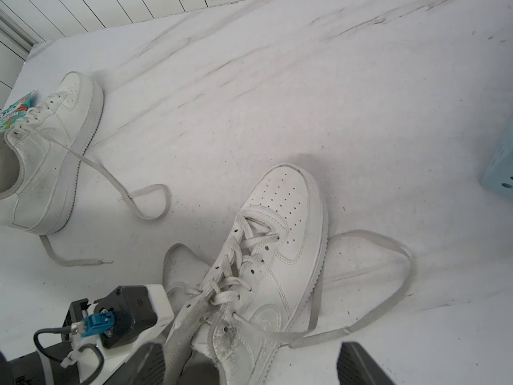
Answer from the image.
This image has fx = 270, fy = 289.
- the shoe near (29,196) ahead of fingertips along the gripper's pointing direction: 292 millimetres
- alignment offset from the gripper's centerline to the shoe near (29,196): 323 millimetres to the left and 83 millimetres down
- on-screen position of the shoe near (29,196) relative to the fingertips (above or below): above
